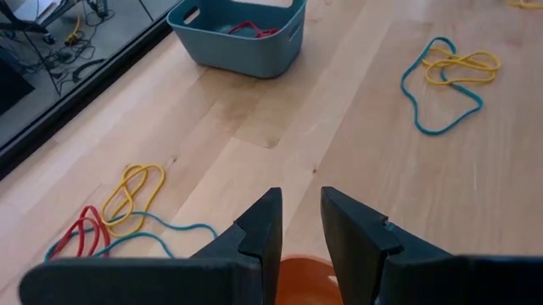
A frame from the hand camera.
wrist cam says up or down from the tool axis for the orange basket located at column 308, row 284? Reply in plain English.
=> Move down in the image.
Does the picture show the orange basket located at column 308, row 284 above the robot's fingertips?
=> No.
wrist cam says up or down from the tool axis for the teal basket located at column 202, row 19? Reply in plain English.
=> Move up in the image.
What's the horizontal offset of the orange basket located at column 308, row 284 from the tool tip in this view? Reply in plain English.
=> It's 1.1 cm to the right.
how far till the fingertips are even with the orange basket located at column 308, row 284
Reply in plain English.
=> Approximately 3.7 cm.
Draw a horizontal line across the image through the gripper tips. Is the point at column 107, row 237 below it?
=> Yes.
